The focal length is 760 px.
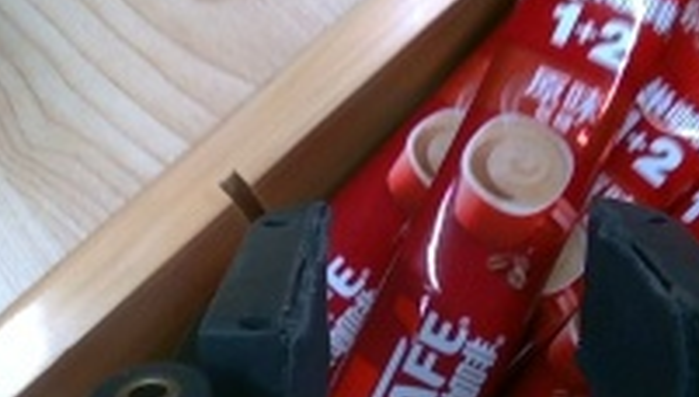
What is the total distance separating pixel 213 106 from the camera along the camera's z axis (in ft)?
0.678

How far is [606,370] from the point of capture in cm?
8.2

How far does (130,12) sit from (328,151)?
0.126 meters

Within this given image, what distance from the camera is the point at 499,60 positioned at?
117 millimetres

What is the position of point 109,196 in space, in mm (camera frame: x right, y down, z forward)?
(-62, 0, 201)

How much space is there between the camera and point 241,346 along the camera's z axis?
6.7cm

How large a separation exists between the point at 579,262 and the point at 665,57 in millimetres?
37

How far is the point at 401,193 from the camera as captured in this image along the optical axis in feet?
0.406

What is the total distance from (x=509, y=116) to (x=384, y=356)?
0.132ft

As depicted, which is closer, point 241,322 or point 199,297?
point 241,322

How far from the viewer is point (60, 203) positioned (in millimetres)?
202

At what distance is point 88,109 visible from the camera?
212 millimetres

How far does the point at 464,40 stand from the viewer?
12.9 centimetres

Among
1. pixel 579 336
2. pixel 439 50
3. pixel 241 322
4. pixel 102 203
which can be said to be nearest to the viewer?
pixel 241 322

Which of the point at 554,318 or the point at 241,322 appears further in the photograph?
the point at 554,318

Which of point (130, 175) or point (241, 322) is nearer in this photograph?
point (241, 322)

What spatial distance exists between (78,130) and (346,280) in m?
0.118

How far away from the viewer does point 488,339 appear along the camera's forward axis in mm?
108

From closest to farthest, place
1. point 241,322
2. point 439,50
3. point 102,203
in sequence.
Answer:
point 241,322 < point 439,50 < point 102,203

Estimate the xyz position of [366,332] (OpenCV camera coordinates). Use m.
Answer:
(0.003, 0.020, 0.115)

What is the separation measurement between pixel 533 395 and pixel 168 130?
0.131 meters

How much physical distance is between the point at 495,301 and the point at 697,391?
0.044 m

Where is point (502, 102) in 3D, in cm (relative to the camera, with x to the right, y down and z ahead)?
(2.3, -1.4, 11.4)
